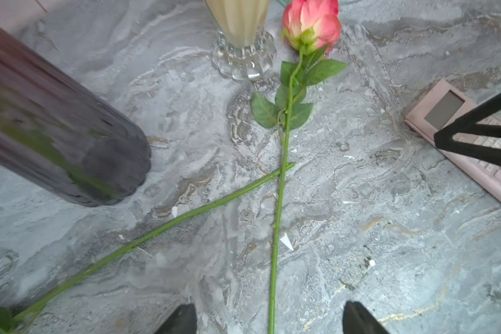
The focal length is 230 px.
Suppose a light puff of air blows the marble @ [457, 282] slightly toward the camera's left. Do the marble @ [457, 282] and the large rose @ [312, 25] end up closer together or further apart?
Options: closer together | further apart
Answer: closer together
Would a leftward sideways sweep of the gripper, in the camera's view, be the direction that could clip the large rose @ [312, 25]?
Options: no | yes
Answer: no
